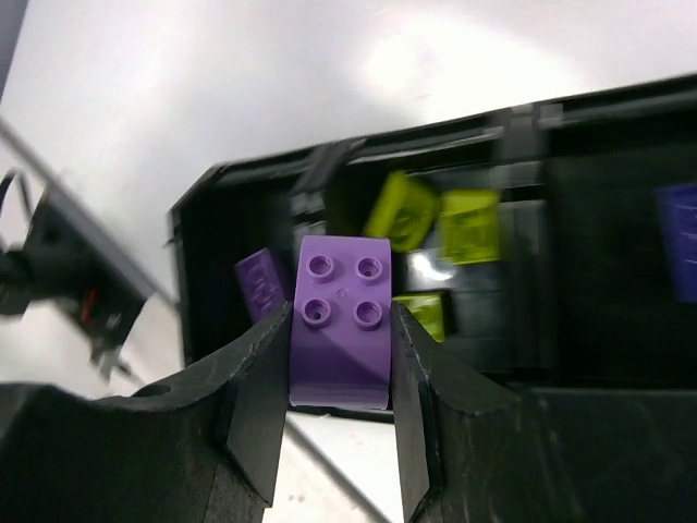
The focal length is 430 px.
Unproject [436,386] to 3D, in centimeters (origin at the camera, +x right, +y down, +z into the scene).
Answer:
(1.4, 2.3, 7.8)

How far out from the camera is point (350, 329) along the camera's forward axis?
0.137 m

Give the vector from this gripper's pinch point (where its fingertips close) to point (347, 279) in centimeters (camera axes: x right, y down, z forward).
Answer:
(0.2, -1.2, -0.4)

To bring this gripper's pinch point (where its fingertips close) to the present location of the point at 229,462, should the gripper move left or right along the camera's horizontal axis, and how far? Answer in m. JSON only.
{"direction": "left", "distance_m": 0.017}

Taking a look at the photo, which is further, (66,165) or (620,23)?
(66,165)

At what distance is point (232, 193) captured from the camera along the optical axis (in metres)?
0.340

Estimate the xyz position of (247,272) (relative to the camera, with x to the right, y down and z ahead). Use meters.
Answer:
(-0.090, 0.011, 0.351)

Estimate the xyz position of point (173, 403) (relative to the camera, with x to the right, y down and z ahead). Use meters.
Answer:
(-0.028, 0.022, 0.065)

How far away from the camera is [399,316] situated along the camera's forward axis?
0.126 metres

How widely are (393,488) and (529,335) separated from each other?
196 millimetres

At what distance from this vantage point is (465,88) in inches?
11.34

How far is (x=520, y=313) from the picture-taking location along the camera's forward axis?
8.18 inches

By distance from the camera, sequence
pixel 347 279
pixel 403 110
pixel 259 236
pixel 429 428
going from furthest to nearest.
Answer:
pixel 259 236 → pixel 403 110 → pixel 347 279 → pixel 429 428

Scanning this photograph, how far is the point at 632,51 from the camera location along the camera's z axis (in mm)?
245

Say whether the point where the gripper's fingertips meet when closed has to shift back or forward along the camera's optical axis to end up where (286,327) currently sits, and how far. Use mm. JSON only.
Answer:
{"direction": "back", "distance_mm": 22}

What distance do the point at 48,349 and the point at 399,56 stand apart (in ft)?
1.769

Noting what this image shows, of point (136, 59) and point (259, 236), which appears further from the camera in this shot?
point (136, 59)

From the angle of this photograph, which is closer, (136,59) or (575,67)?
(575,67)

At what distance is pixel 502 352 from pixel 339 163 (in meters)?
0.163

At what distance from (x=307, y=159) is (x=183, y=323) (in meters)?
0.149

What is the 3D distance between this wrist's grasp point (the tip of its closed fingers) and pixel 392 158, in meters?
0.151

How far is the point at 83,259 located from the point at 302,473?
321mm

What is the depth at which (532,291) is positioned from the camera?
205mm

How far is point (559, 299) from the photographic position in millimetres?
269

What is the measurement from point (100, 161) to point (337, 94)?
294 mm

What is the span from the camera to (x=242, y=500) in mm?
82

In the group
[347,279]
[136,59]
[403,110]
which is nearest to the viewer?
[347,279]
